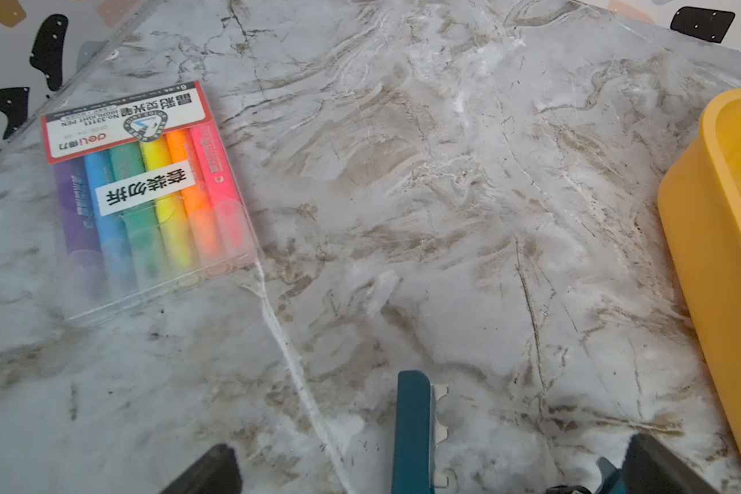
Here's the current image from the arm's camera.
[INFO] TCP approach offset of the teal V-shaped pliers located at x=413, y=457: 4.8 cm.
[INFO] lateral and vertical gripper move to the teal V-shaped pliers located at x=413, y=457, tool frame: Left 0.4 cm / down 6.5 cm.
